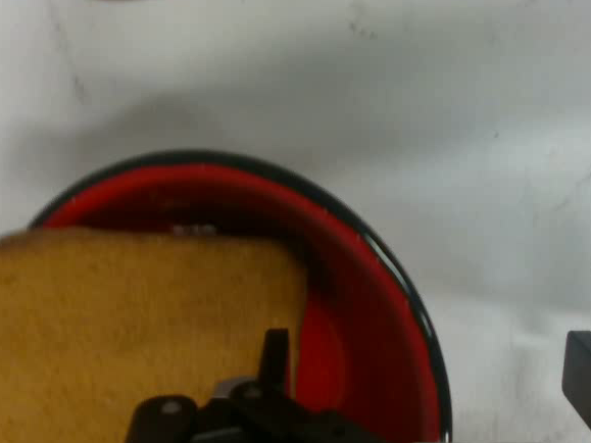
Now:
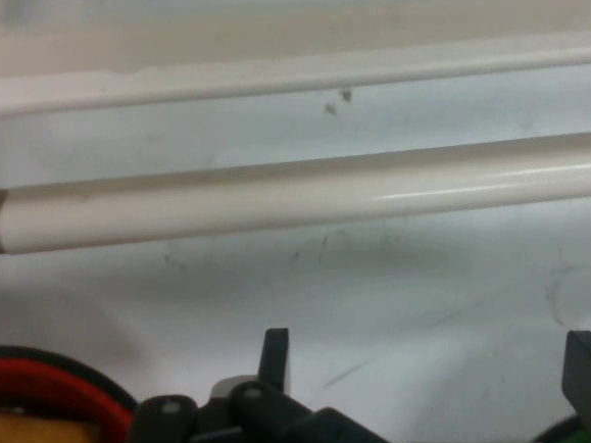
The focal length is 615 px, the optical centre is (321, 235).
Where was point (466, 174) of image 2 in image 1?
out of view
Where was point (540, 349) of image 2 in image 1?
out of view
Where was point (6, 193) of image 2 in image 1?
out of view
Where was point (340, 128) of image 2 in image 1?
out of view
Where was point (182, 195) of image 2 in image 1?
out of view
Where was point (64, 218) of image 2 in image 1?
out of view
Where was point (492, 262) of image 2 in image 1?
out of view
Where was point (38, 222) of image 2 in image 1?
out of view
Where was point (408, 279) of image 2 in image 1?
out of view
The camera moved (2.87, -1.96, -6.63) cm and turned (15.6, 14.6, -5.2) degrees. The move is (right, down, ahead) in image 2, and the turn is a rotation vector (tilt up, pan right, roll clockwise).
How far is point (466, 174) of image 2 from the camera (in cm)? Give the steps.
Match in image 1: out of view, so can't triangulate
Depth by eye ~ 20.2 cm
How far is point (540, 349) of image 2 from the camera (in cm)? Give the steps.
Match in image 1: out of view, so can't triangulate
Depth by eye ~ 30.6 cm
